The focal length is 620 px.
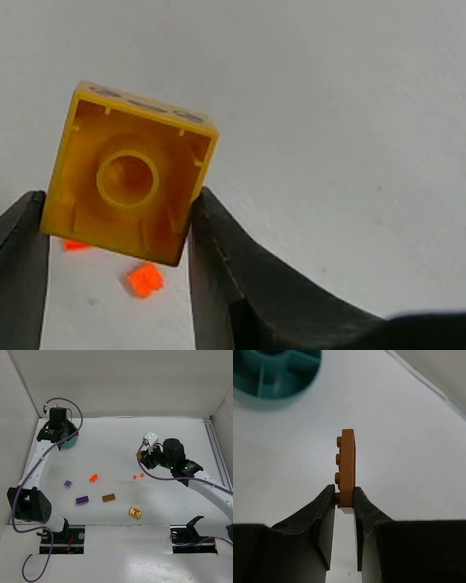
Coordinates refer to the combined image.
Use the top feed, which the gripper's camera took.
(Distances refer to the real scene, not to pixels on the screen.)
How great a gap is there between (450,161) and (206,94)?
6.01 inches

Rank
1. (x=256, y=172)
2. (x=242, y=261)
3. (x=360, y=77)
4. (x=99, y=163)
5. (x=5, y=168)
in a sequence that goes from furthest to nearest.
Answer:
(x=360, y=77)
(x=256, y=172)
(x=5, y=168)
(x=99, y=163)
(x=242, y=261)

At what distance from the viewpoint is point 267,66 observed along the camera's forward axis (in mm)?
376

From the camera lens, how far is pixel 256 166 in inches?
14.32

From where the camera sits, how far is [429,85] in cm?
39.8

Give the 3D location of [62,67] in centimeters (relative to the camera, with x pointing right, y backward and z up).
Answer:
(-9.9, -34.8, 6.2)

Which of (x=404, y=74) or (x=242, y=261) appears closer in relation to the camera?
(x=242, y=261)

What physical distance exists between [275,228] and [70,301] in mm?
120

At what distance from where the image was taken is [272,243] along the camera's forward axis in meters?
0.358

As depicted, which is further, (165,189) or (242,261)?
(165,189)

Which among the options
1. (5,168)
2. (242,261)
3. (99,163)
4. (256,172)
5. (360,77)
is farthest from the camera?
(360,77)

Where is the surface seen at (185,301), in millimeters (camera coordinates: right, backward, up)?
(-26, -342, -68)

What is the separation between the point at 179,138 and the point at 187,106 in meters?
0.232

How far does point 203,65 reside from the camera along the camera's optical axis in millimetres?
367

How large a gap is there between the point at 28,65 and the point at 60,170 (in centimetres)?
24.1

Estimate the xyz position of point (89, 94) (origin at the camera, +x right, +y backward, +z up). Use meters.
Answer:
(-0.029, -0.124, 0.016)

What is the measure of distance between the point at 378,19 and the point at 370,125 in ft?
0.231

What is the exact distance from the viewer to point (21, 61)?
34.3 cm

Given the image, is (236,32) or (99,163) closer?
(99,163)

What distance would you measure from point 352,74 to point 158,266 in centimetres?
16.6

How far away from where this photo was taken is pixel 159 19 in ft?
1.202

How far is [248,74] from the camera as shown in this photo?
14.67 inches

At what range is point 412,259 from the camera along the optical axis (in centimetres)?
37.5
